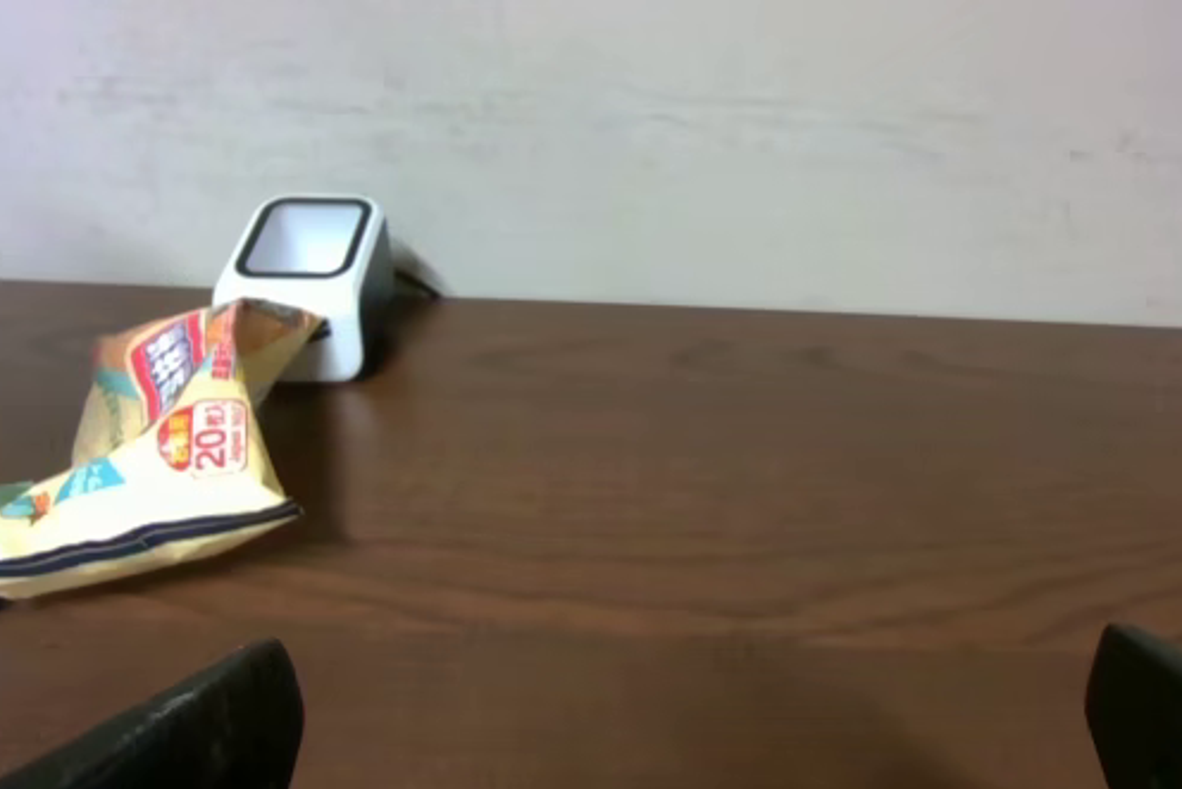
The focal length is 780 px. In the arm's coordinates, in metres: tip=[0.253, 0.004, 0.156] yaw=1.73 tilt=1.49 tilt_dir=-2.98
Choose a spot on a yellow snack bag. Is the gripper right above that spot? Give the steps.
Yellow snack bag: pixel (168, 496)
Going straight down, the gripper lands: below the image
Error right in the image ≈ -0.202 m
Error up in the image ≈ 0.183 m
Image right, in the arm's axes = (cos(yaw), sin(yaw)) = (cos(1.73), sin(1.73)) = (-0.159, 0.987)
Image up, in the arm's axes = (-sin(yaw), cos(yaw)) = (-0.987, -0.159)
Move = error right × image right + error up × image up = -0.202 × (-0.159, 0.987) + 0.183 × (-0.987, -0.159) = (-0.149, -0.228) m
New position = tip + move = (0.253, 0.004) + (-0.149, -0.228) = (0.104, -0.224) m
Length of the move = √((-0.149)² + (-0.228)²) = 0.272 m
Lined up (within 0.02 m)? 0.272 ≥ 0.02, so no
